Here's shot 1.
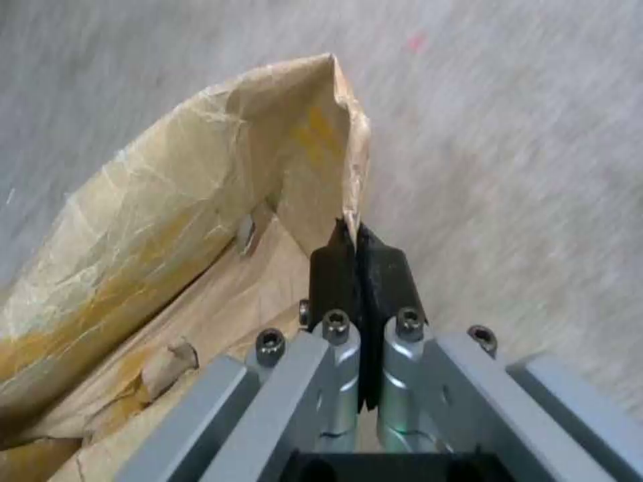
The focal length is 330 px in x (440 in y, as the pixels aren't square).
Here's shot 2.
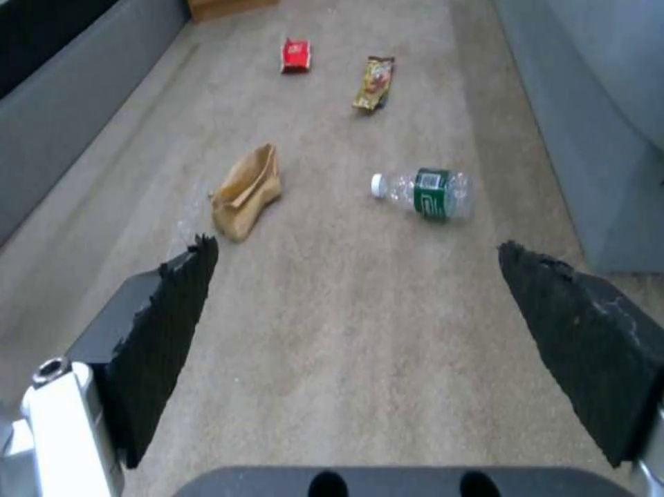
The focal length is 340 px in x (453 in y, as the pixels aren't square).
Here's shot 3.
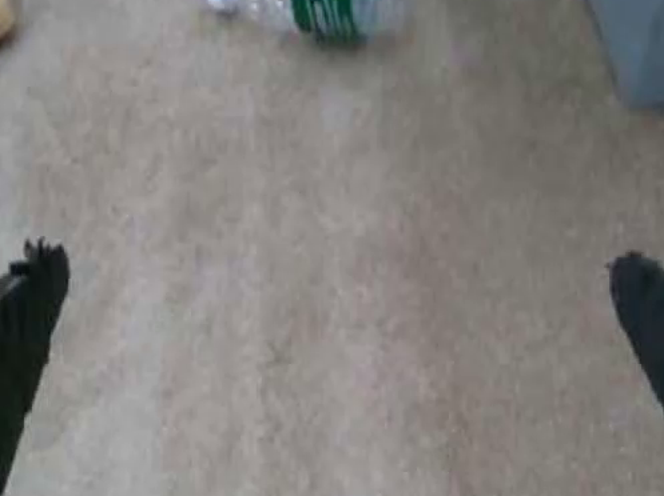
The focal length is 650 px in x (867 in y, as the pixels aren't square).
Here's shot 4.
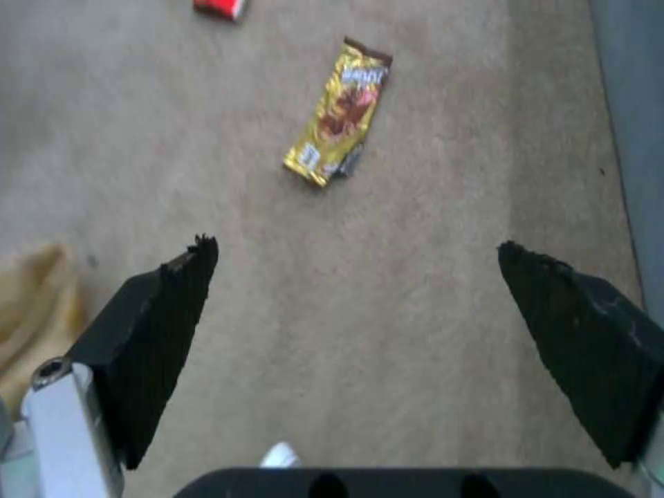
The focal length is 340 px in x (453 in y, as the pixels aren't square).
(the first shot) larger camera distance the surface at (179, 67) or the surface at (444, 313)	surface at (179, 67)
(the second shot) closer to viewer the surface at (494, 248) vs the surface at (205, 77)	surface at (494, 248)
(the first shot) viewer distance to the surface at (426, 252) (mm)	182
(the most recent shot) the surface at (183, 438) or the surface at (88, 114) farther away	surface at (88, 114)
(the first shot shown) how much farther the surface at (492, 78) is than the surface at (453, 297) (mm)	38
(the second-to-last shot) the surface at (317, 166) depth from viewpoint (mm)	513
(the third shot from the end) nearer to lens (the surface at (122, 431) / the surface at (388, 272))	surface at (122, 431)
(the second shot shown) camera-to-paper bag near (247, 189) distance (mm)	696
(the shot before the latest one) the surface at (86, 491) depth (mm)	409
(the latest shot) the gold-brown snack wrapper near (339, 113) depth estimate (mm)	444
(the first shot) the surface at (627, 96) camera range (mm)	213
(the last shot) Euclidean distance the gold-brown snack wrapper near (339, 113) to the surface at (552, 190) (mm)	267
